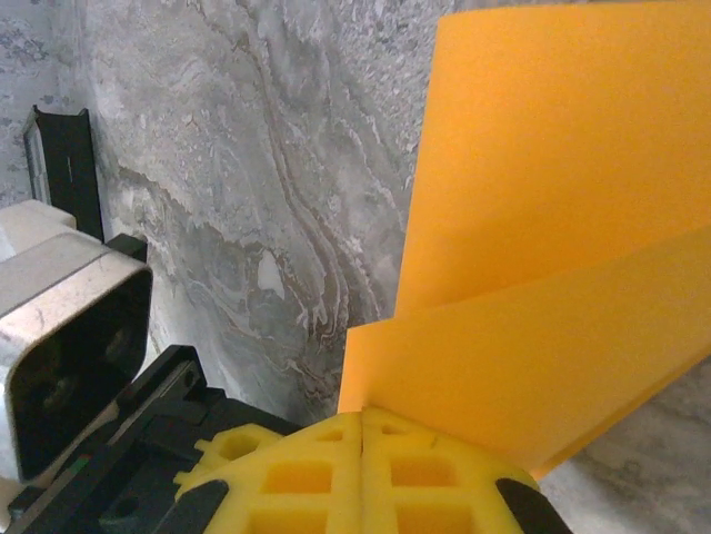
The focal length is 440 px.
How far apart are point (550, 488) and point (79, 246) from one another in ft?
0.40

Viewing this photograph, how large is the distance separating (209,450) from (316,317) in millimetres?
53

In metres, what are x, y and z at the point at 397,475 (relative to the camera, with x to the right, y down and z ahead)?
(0.007, 0.034, 0.071)

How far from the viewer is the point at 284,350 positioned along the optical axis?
0.572ft

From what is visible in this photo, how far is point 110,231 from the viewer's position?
16.19 inches

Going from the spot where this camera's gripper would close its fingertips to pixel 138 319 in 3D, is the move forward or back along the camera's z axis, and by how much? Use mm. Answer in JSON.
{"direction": "forward", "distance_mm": 21}

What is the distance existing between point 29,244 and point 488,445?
0.11 meters

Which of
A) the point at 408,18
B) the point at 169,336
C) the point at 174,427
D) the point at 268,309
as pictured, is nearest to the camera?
the point at 408,18

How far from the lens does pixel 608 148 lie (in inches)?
2.74

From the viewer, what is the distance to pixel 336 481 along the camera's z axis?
64mm

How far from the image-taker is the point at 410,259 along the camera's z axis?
0.10m

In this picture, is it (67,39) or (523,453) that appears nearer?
(523,453)

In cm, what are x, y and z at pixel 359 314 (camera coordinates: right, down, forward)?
(0.1, 1.4, 13.5)

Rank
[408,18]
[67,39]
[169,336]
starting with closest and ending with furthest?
1. [408,18]
2. [169,336]
3. [67,39]

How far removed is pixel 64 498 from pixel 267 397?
89 mm

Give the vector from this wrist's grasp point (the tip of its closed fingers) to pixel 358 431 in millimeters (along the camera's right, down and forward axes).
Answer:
(-1, -5, -13)

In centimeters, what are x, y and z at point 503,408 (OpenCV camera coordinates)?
(2.4, 2.3, 7.1)

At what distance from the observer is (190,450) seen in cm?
12.6

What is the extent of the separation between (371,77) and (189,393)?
13.5 cm

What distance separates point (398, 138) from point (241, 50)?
96mm

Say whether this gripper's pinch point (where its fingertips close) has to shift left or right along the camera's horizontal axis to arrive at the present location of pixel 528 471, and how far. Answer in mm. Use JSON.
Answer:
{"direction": "right", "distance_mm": 31}

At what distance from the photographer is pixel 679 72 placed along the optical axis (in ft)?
0.20

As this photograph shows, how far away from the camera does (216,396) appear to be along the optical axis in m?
0.18

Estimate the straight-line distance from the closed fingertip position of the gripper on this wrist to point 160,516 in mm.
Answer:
62

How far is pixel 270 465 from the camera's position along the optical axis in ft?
0.23

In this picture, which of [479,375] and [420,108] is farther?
[420,108]

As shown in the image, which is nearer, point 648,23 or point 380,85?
point 648,23
